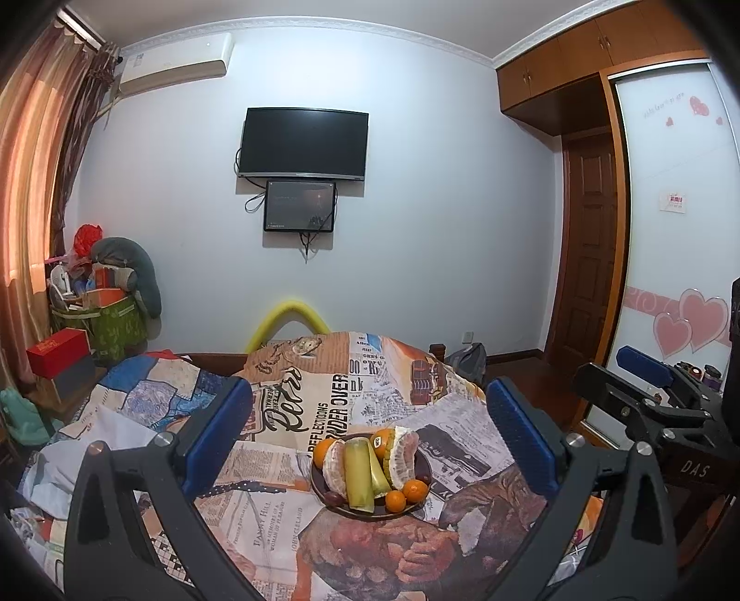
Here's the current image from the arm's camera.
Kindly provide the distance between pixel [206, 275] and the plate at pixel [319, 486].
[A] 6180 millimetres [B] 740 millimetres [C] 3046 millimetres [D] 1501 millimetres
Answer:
[D] 1501 millimetres
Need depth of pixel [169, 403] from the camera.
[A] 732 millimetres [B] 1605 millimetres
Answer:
[A] 732 millimetres
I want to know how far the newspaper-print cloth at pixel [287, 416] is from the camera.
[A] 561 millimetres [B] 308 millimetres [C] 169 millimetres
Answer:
[A] 561 millimetres
